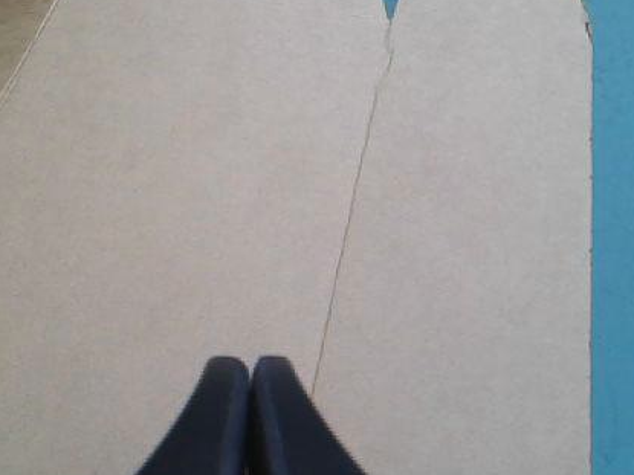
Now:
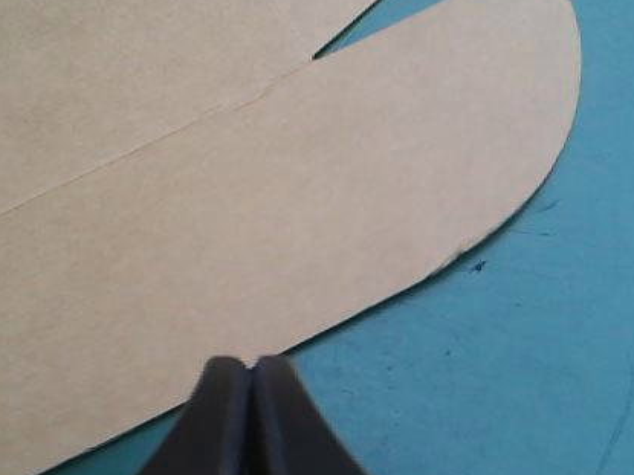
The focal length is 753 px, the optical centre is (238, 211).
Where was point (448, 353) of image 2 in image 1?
out of view
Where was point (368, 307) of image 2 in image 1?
out of view
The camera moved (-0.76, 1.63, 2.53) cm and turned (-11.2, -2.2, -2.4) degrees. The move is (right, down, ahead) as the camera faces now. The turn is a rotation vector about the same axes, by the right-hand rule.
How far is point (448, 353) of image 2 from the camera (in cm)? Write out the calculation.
Match in image 1: out of view, so can't triangulate
Depth: about 24.4 cm
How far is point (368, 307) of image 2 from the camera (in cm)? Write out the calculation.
Match in image 1: out of view, so can't triangulate
Depth: about 25.2 cm
